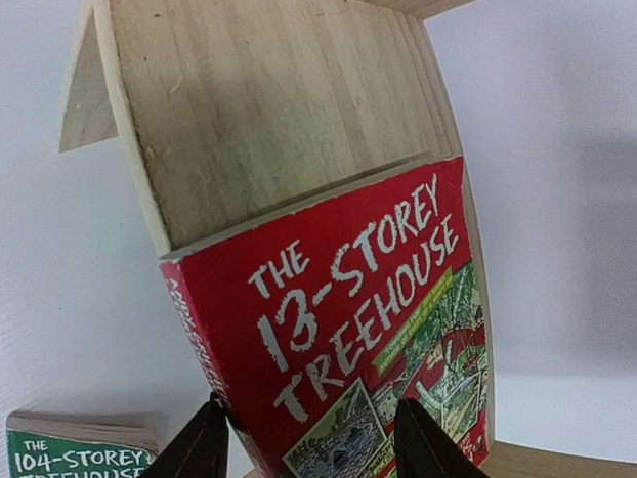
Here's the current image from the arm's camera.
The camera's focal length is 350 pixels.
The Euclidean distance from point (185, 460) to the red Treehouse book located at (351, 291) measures 7 cm.
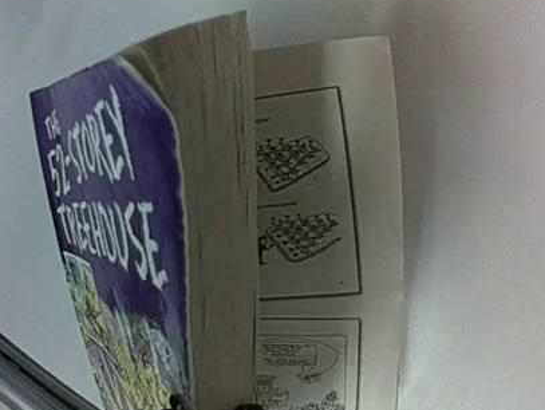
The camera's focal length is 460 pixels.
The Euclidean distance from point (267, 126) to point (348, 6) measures 16 cm.
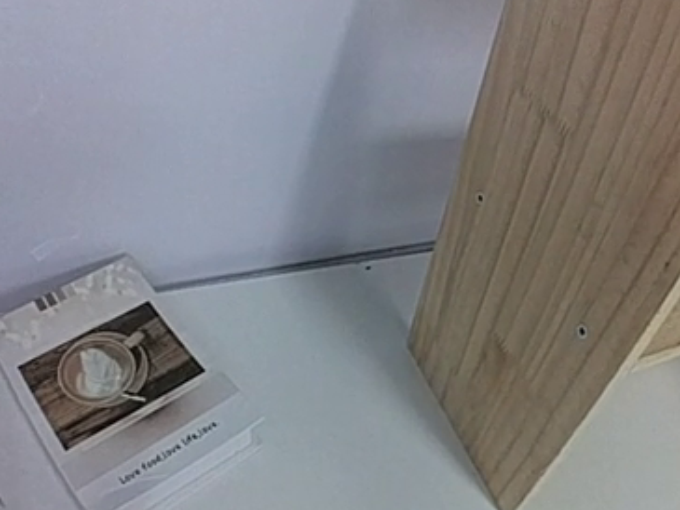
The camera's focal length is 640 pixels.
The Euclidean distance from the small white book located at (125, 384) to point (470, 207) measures 30 cm.
